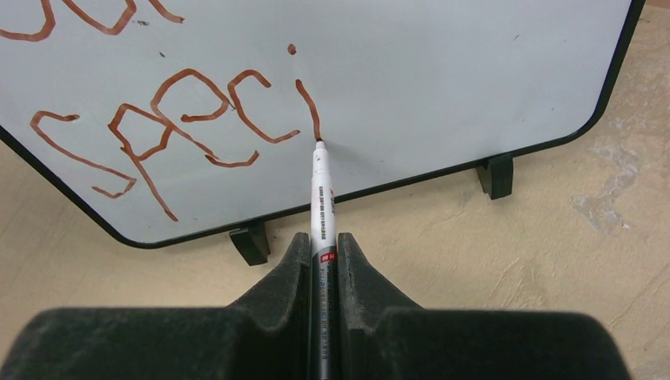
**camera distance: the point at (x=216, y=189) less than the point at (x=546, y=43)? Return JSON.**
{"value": false}

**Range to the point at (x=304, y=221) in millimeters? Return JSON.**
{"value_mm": 261}

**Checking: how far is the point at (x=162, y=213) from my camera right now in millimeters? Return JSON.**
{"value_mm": 225}

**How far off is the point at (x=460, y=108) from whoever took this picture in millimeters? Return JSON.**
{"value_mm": 193}

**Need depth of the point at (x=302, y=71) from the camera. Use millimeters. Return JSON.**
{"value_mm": 170}

